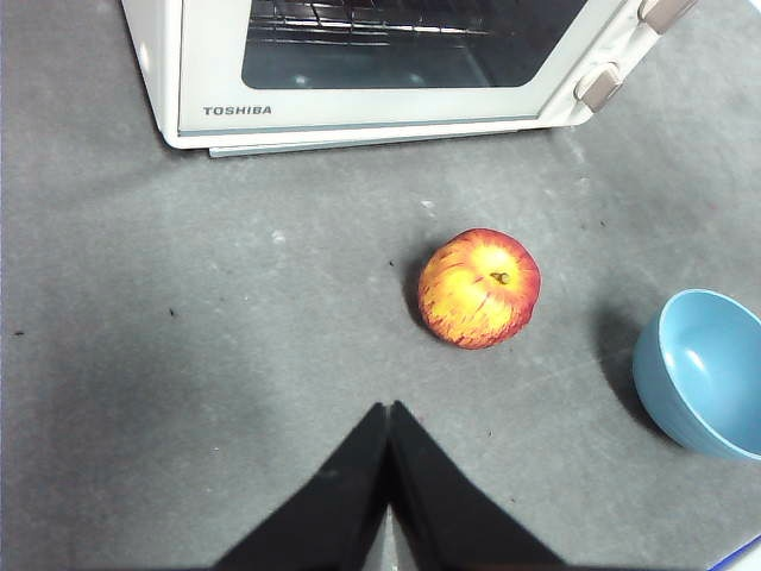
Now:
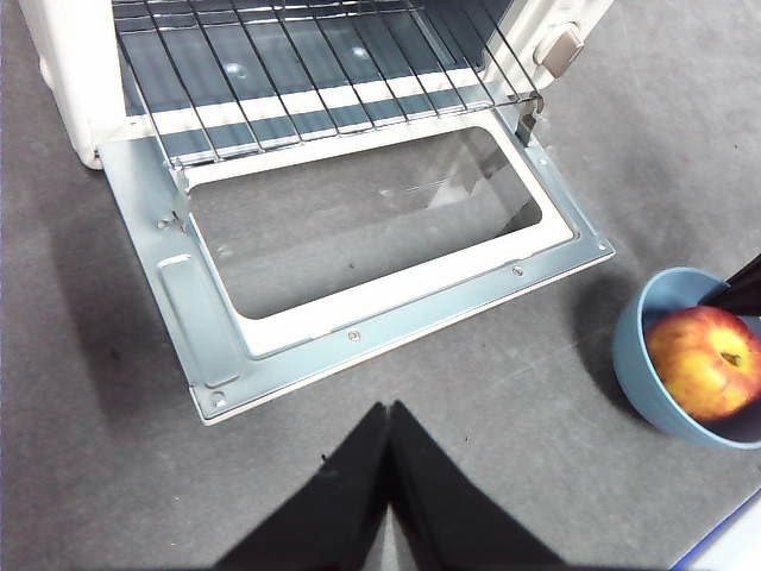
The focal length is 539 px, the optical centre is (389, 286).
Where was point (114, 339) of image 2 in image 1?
[173, 299]
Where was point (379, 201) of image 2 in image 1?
[421, 210]
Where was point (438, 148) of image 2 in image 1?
[477, 170]
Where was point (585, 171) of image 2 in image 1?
[616, 206]
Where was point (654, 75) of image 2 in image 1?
[685, 128]
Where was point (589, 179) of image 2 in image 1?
[619, 212]
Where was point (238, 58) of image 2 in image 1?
[305, 71]
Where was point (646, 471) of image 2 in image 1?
[664, 489]
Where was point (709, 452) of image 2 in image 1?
[727, 480]
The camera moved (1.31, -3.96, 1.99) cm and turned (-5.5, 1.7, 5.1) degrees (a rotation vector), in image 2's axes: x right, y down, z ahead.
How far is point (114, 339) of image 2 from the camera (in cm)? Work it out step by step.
In image 1: (173, 299)
Lens distortion: small
Corrected for the turn = (173, 299) rotated by (5.5, -1.7, -5.1) degrees = (154, 267)
Shift in y = 267 − 339 = -72 px
Pixels from centre = 267 − 286 = -19 px
Depth = (focal length × move down − pixels from centre × move ahead) ÷ shift = (539 × (-3.96) − (-19) × 1.99) ÷ (-72) = (-2134.44 − (-37.81)) ÷ (-72) = -2096.63 ÷ (-72) = 29.1 cm
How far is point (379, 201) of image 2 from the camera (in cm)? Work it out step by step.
In image 1: (421, 210)
Lens distortion: small
Corrected for the turn = (421, 210) rotated by (5.5, -1.7, -5.1) degrees = (396, 155)
Shift in y = 155 − 201 = -46 px
Pixels from centre = 155 − 286 = -131 px
Depth = (focal length × move down − pixels from centre × move ahead) ÷ shift = (539 × (-3.96) − (-131) × 1.99) ÷ (-46) = (-2134.44 − (-260.69)) ÷ (-46) = -1873.75 ÷ (-46) = 40.7 cm
